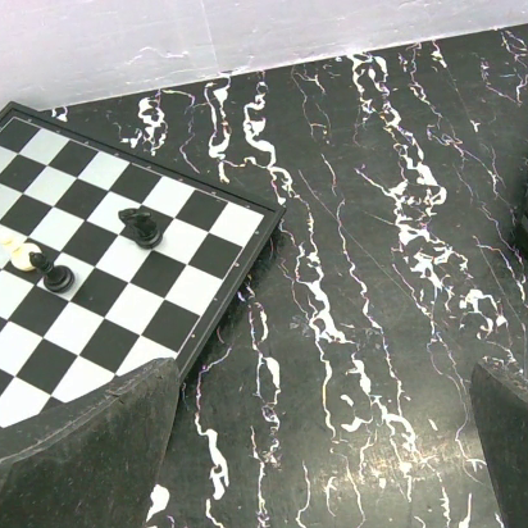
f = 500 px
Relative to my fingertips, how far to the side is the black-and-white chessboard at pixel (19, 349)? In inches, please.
9.7 in left

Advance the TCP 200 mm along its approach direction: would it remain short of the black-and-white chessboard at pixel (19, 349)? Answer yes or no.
no

